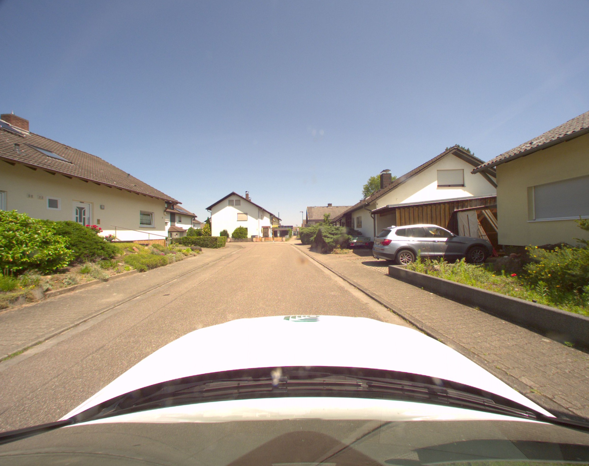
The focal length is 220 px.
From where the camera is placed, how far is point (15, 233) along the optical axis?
18.0 feet

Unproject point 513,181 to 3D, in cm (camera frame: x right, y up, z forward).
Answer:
(811, 187, 831)

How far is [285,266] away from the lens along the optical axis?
10.3 metres

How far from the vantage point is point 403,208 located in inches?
479

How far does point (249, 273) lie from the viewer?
844 centimetres

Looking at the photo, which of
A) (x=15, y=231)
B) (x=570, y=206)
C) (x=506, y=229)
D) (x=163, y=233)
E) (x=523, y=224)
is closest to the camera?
(x=15, y=231)

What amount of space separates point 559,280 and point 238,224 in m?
41.8

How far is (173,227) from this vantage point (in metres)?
47.7

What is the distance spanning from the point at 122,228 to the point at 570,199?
66.8ft

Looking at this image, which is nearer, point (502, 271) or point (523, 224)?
point (502, 271)

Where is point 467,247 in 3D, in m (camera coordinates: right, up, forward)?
(6.75, -0.62, 8.83)

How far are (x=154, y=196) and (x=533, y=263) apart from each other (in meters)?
18.5

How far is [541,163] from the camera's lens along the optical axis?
7.35 metres

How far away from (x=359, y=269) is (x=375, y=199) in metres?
7.78

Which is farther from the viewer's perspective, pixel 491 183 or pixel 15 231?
pixel 491 183

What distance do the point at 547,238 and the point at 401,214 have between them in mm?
5608

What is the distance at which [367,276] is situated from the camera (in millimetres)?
7287

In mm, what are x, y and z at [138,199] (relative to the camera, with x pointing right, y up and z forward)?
(-10843, 2125, 14910)

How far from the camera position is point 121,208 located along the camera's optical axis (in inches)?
532

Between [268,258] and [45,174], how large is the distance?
10.8 m

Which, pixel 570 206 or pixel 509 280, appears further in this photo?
pixel 570 206

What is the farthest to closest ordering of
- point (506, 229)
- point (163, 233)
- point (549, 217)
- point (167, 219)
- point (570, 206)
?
point (167, 219) > point (163, 233) > point (506, 229) > point (549, 217) > point (570, 206)

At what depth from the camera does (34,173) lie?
9185 mm
